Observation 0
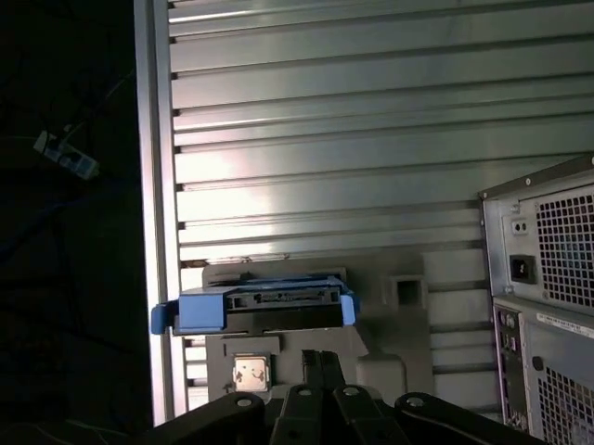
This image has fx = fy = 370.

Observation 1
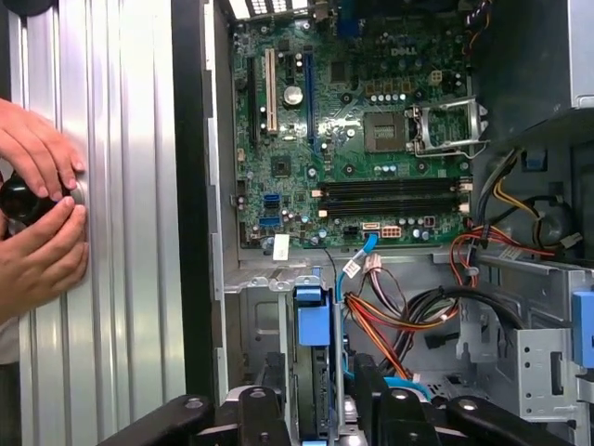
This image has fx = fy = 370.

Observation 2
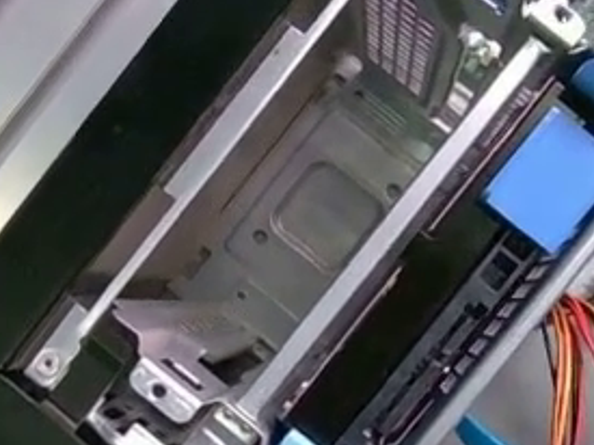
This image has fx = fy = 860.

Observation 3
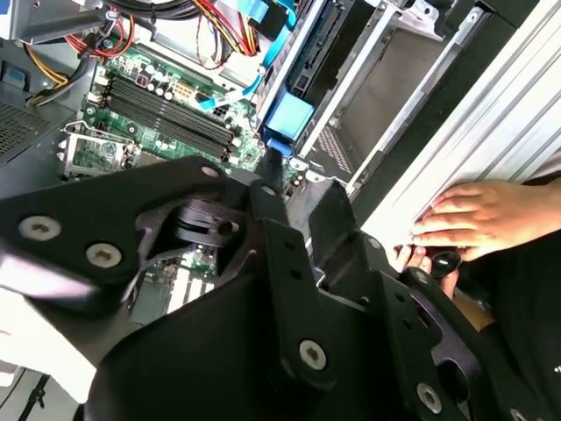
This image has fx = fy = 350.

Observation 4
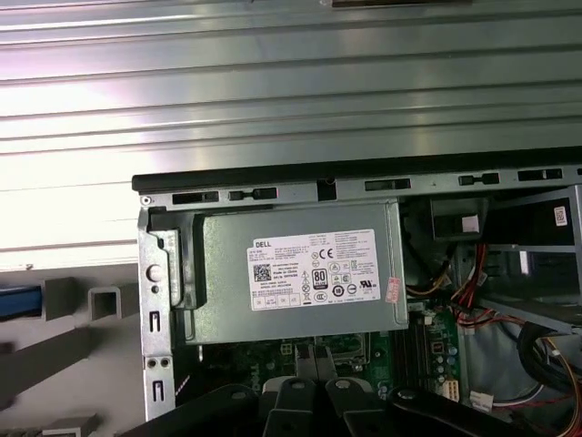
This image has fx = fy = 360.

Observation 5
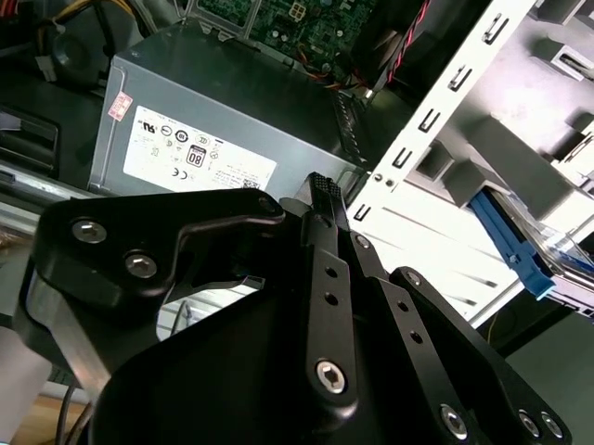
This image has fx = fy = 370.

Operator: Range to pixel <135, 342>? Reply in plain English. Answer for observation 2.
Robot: The estimated depth of pixel <135, 342> from the camera is 0.196 meters.
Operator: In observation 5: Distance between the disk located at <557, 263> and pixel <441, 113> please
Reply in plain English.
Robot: Pixel <441, 113> lies at a distance from the disk located at <557, 263> of about 0.185 meters.
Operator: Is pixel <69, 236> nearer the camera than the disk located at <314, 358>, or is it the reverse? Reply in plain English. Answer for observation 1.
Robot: When pixel <69, 236> and the disk located at <314, 358> are compared by distance to the camera, the closer is the disk located at <314, 358>.
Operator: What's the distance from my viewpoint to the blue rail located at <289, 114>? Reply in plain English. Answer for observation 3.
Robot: Measured from the camera, the blue rail located at <289, 114> is 0.231 meters away.
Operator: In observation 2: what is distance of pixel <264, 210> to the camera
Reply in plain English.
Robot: The picture puts pixel <264, 210> at a depth of 0.353 meters.
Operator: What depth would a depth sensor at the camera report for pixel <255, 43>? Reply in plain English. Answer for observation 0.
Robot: Pixel <255, 43> appears at a camera distance of 0.384 meters.
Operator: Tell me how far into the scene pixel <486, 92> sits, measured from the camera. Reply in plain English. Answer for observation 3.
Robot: The camera sees pixel <486, 92> at a depth of 0.390 meters.
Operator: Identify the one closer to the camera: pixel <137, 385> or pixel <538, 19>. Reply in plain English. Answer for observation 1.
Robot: In the comparison between pixel <137, 385> and pixel <538, 19>, the closer to the camera is pixel <538, 19>.
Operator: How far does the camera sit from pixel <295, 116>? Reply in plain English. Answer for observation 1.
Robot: Pixel <295, 116> appears at a camera distance of 0.392 meters.
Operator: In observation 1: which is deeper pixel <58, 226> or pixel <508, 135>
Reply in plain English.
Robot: Checking pixel <58, 226> against pixel <508, 135>, the farther from the camera turns out to be pixel <58, 226>.
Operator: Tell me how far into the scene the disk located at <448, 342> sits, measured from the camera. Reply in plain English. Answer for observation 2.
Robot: The distance from the camera to the disk located at <448, 342> is 0.195 meters.
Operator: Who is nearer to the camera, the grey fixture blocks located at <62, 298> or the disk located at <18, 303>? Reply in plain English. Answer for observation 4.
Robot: Comparing how far the grey fixture blocks located at <62, 298> and the disk located at <18, 303> are from the camera, the nearer is the disk.
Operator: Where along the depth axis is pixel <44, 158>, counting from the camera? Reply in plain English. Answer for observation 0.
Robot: Pixel <44, 158> lies at roughly 1.245 meters from the camera.
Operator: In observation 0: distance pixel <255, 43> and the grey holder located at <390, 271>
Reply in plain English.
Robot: Between pixel <255, 43> and the grey holder located at <390, 271>, the distance is 0.273 meters.
